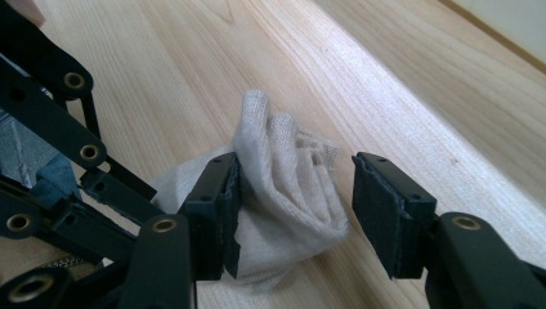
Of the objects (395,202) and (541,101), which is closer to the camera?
(395,202)

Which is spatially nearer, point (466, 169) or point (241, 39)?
point (466, 169)

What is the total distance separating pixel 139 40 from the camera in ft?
0.593

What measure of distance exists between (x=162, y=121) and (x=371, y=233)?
0.124 metres

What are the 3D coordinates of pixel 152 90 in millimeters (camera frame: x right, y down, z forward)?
(-71, -38, 165)

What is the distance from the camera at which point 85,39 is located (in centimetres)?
19.3

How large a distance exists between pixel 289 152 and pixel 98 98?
14.5cm

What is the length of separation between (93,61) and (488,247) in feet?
0.728

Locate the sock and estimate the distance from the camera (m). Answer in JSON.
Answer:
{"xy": [290, 187], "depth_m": 0.084}

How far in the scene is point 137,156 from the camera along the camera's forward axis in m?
0.152

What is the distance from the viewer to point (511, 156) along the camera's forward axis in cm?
11.1

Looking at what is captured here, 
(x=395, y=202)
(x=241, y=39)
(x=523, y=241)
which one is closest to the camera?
(x=395, y=202)

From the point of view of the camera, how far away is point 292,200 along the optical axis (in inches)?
3.28

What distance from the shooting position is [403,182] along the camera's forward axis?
75mm

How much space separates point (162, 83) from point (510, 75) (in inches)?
6.87

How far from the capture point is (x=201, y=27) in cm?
17.2

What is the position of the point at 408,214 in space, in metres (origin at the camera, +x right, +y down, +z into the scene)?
(0.032, 0.014, 0.066)

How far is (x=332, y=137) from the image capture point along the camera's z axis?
0.131 m
